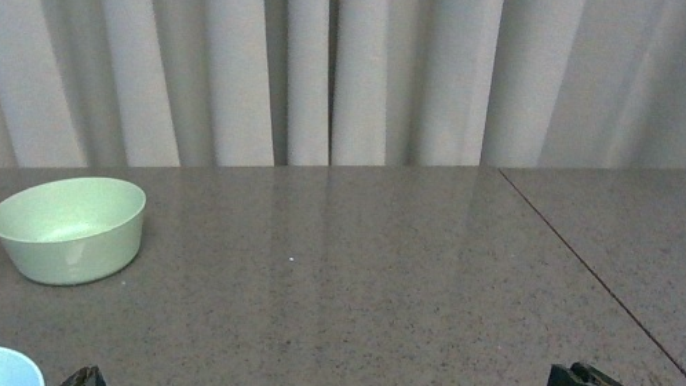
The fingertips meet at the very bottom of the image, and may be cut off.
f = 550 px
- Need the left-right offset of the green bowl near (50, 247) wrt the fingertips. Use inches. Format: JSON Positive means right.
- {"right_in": -6.3}
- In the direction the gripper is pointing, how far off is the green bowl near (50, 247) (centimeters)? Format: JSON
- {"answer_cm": 25.9}
